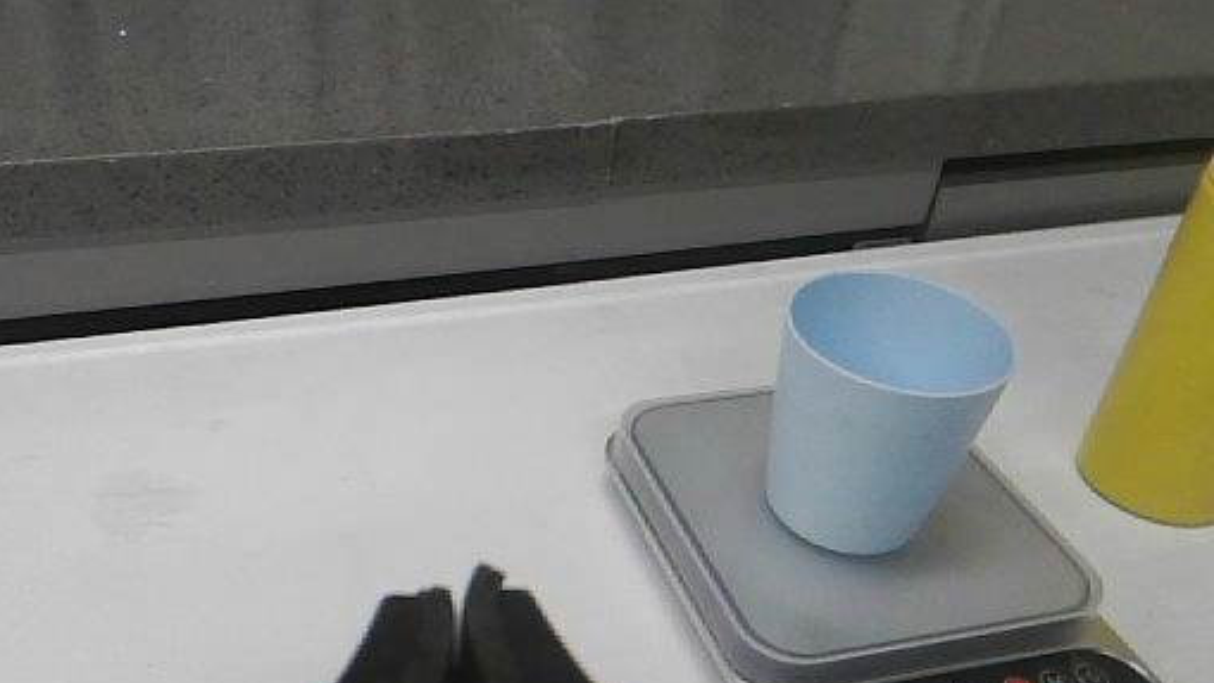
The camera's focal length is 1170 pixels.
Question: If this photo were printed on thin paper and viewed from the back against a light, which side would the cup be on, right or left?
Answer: Left.

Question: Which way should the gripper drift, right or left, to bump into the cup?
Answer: Right.

